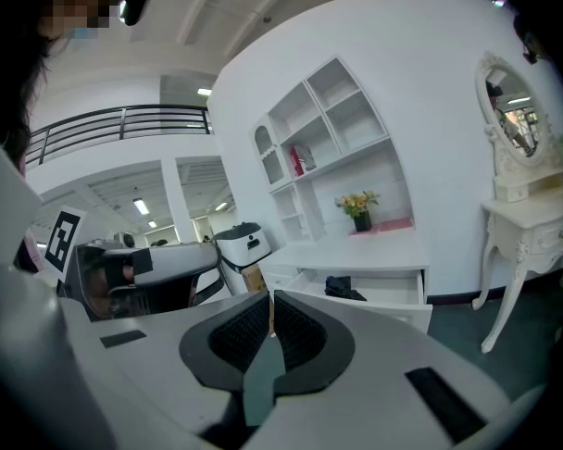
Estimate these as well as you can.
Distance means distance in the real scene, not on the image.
Give an estimate of the distance between the spot at (342, 208) and the spot at (168, 194). Tell me briefly.
Roughly 2.09 meters.
The spot at (193, 113) and the spot at (168, 194): which of them is farther from the lens? Tell me briefly.
The spot at (193, 113).
Is the spot at (297, 92) less than 0.4 meters away from where the picture was taken? Yes or no?
No
The spot at (231, 130) and the spot at (342, 208): which of them is farther from the lens? Tell me briefly.
The spot at (231, 130) lies farther out.
In this image, is the spot at (232, 95) over 0.8 meters away from the camera? Yes or no?
Yes
In this picture, how far from the camera is the spot at (223, 131)? Tell me briefly.
The depth is 1.87 meters.
